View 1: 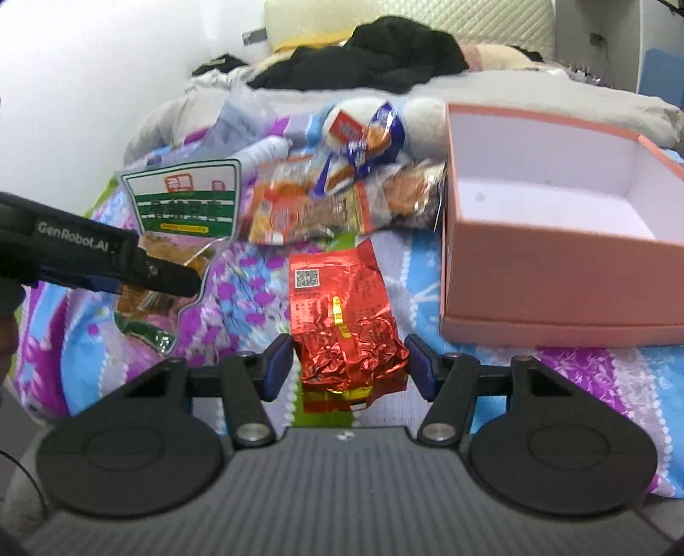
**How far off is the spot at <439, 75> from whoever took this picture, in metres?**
0.839 meters

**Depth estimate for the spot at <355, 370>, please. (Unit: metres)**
0.127 meters

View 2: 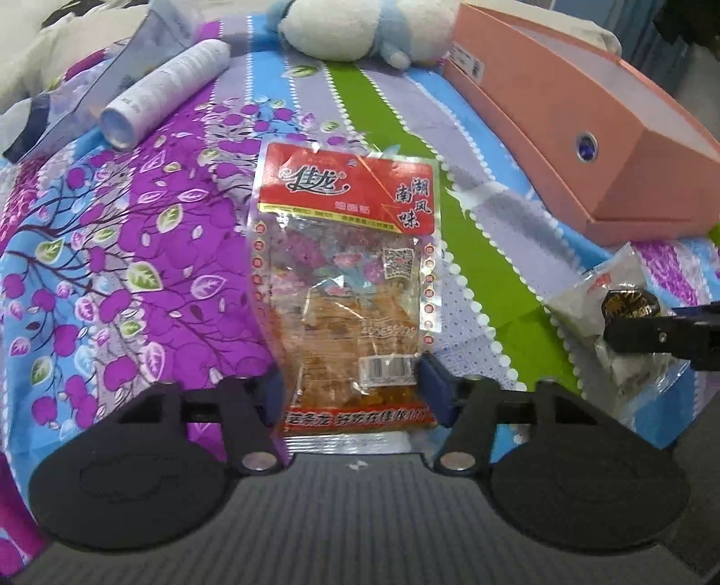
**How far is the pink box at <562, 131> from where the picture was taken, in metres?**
0.219 meters

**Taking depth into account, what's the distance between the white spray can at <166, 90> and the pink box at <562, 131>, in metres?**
0.386 meters

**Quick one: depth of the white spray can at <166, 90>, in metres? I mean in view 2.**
0.275 meters

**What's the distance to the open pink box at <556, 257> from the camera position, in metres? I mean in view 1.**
0.172 meters

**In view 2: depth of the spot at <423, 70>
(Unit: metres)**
0.386 meters

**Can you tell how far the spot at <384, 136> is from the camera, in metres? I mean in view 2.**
0.290 meters

